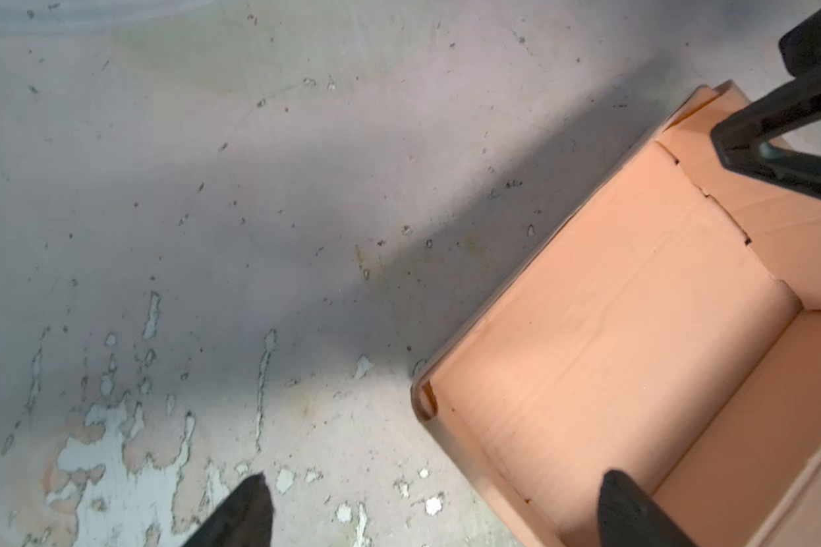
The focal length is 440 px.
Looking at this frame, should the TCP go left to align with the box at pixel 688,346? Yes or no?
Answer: No
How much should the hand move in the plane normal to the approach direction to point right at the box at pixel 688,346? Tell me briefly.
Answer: Move 0.112 metres to the right and 0.037 metres down.
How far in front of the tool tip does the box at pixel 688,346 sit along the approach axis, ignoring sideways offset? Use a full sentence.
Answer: To be level with the box at pixel 688,346, the gripper must still advance 0.087 metres.
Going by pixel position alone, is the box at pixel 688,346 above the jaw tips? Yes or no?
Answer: Yes.
